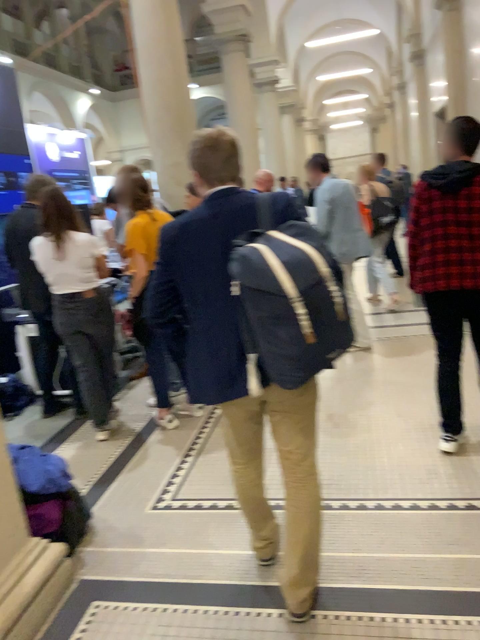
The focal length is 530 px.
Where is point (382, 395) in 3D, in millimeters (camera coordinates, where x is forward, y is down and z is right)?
(3775, 544, 1001)

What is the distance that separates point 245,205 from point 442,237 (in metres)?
1.45

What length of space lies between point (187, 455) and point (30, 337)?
1802mm

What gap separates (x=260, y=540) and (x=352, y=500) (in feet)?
1.95

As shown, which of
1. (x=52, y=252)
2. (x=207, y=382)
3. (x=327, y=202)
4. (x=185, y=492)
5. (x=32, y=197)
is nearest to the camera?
(x=207, y=382)

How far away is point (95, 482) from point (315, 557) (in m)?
1.55

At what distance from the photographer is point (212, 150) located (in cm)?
181

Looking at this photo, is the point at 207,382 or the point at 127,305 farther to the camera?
the point at 127,305

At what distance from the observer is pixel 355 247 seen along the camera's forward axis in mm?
4664

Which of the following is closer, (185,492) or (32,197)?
(185,492)

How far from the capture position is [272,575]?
213 centimetres

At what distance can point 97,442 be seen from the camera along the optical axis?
3.59 m

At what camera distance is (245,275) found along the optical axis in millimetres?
1521

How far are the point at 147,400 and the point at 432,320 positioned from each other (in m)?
2.35

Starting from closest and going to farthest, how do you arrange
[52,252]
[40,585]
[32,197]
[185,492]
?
[40,585] < [185,492] < [52,252] < [32,197]

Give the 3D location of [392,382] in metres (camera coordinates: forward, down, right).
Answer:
(3.98, 0.48, 1.13)

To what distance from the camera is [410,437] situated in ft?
10.2

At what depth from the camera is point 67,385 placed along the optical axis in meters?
4.19

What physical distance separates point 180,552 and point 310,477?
0.83 meters

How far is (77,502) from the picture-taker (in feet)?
8.28

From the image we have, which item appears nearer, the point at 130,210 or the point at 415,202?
the point at 415,202

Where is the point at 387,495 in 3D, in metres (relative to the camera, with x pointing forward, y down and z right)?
(2.56, 0.85, 0.70)

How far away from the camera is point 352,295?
4891 millimetres
